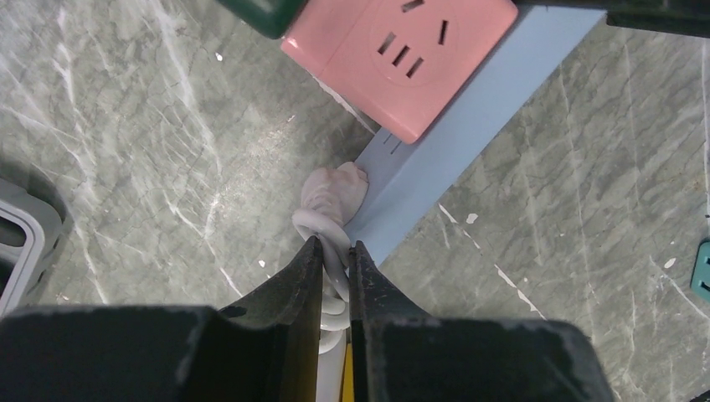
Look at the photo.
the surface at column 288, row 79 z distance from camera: 7 in.
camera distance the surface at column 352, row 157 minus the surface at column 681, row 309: -2 in.
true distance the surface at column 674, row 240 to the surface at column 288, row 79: 10 in.
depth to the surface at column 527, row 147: 8 in.
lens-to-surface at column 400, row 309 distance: 3 in.
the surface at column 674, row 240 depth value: 9 in.
